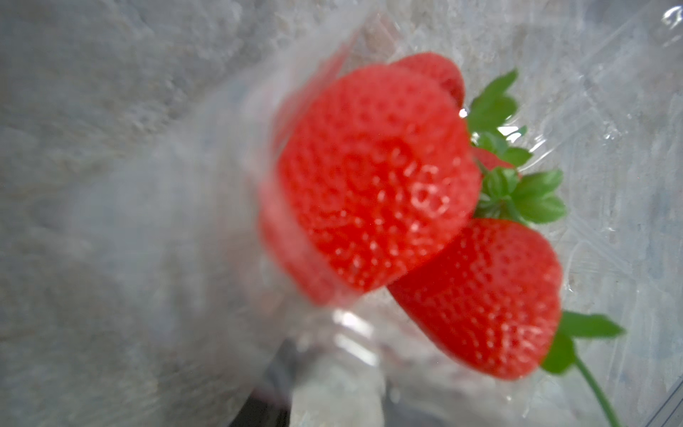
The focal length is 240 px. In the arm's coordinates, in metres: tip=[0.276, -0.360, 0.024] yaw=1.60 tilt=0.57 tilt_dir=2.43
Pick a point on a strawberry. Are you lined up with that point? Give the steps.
Strawberry: pixel (378, 171)
Going straight down, the gripper lands at: (327, 340)
Error right in the image ≈ -0.003 m
Error up in the image ≈ 0.063 m
Image right, in the arm's axes = (cos(yaw), sin(yaw)) = (cos(1.60), sin(1.60)) = (-0.029, 1.000)
Image up, in the arm's axes = (-sin(yaw), cos(yaw)) = (-1.000, -0.029)
Move = error right × image right + error up × image up = -0.003 × (-0.029, 1.000) + 0.063 × (-1.000, -0.029) = (-0.063, -0.005) m
Target = tip + move = (0.276, -0.360) + (-0.063, -0.005) = (0.213, -0.365) m
Distance to move = √((-0.063)² + (-0.005)²) = 0.063 m
Lined up (within 0.02 m)? 0.063 ≥ 0.02, so no
